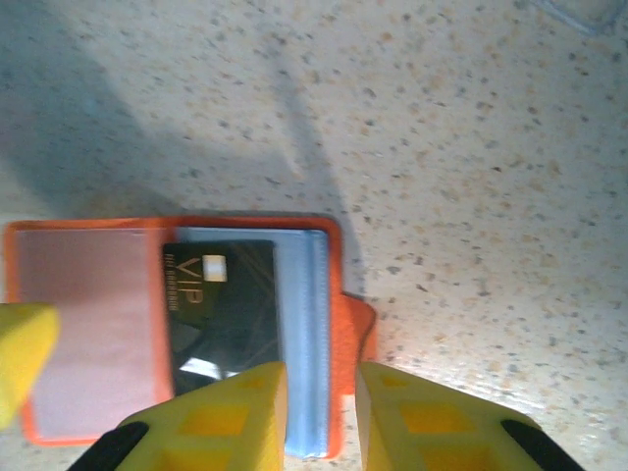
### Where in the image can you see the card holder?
column 88, row 324

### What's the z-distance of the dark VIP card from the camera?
16.2 cm

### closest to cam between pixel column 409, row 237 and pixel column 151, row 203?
Pixel column 409, row 237

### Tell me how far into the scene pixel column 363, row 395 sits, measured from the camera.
7.8 cm

